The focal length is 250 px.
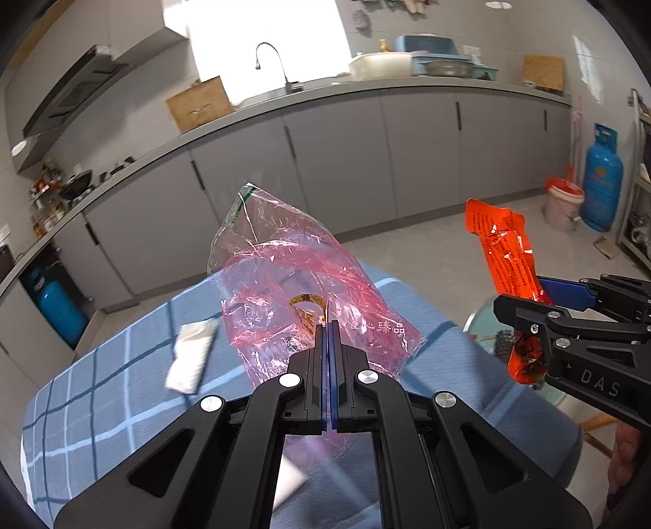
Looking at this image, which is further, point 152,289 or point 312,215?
point 152,289

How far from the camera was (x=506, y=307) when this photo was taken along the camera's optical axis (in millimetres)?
121

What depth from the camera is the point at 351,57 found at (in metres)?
1.171

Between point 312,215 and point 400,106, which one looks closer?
point 400,106

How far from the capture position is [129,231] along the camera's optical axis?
3.463 ft

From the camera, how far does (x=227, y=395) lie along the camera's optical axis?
23.5cm

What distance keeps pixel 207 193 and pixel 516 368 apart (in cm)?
119.7

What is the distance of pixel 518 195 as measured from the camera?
1.243 meters

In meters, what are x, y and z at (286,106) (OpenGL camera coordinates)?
(-0.147, 0.656, -0.872)

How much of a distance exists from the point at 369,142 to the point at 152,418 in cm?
116.1

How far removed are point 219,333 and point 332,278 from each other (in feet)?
0.795

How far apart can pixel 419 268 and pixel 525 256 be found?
0.945 meters

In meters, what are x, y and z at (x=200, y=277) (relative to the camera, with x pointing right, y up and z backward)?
(-0.685, -0.057, -1.295)

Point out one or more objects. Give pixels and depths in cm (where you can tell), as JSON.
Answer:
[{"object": "blue checked tablecloth", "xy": [102, 399]}, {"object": "red-lidded bucket", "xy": [563, 204]}, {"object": "blue gas cylinder", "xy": [602, 178]}, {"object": "white paper packet", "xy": [190, 353], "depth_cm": 26.8}]

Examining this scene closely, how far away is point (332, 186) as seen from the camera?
1.111m

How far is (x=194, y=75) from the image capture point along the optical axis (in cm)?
108.7

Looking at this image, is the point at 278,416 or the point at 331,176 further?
the point at 331,176

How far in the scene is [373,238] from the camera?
1296 millimetres
